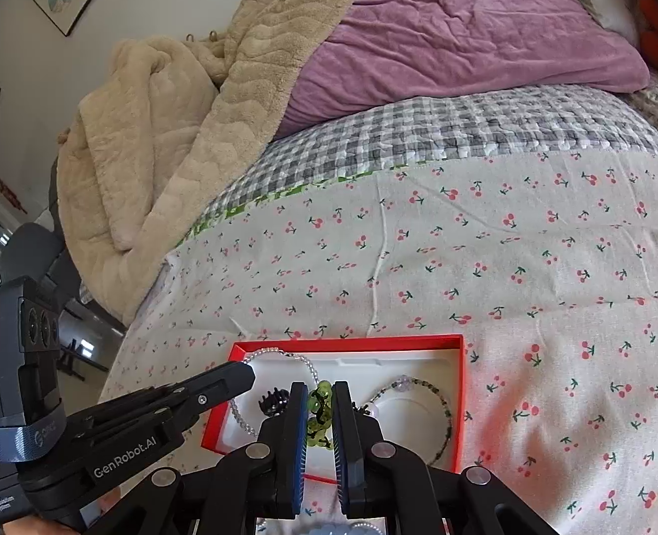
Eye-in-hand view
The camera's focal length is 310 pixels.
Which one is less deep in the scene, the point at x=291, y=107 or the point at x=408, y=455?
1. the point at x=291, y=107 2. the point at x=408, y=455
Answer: 2
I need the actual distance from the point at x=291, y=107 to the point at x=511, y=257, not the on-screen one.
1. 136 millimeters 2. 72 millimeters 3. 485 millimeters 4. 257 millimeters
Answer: 3
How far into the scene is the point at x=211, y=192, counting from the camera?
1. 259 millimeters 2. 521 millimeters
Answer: 2
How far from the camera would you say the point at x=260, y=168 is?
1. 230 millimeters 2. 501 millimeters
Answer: 2
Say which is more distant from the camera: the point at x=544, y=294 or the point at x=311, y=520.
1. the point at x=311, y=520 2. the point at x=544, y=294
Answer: 2
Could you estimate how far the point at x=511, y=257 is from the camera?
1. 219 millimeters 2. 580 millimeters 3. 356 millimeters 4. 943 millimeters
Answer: 1
